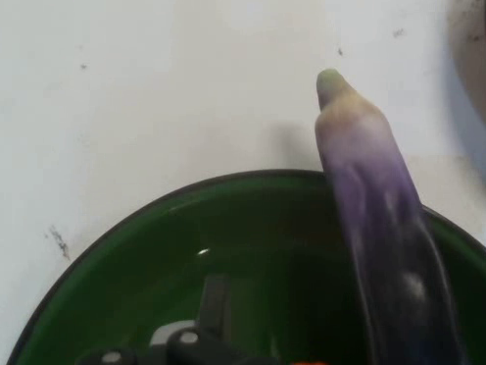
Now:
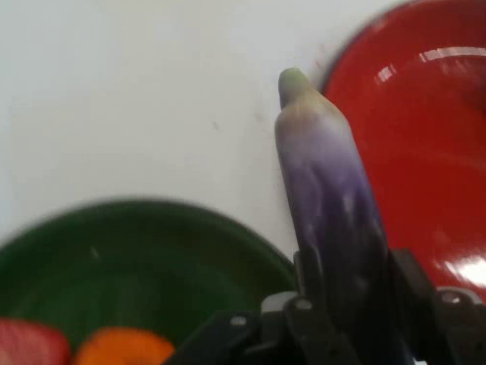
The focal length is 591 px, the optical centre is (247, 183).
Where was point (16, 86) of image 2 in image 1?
[85, 34]
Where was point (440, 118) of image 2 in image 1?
out of view
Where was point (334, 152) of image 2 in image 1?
moved
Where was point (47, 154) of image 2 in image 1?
[134, 115]
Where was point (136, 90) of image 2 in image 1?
[234, 19]
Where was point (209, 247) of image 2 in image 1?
hidden
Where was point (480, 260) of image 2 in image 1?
out of view
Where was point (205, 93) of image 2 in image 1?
[323, 10]
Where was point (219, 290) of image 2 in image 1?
hidden
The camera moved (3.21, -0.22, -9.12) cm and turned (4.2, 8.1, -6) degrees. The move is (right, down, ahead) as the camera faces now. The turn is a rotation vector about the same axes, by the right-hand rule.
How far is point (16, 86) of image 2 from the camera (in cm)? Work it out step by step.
Match in image 1: (85, 34)
Lens distortion: small
Corrected for the turn = (85, 34) rotated by (-4.2, -8.1, 6) degrees = (10, 52)
Disparity in y = 52 - 86 = -34 px
Pixels from centre = 52 - 183 = -131 px
Depth = (focal length * move down - pixels from centre * move ahead) / disparity = (591 * (-0.22) - (-131) * (-9.12)) / (-34) = (-130.02 - 1194.72) / (-34) = -1324.74 / (-34) = 39.0 cm
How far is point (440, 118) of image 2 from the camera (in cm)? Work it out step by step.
Match in image 1: out of view, so can't triangulate
Depth by eye ~ 40.4 cm
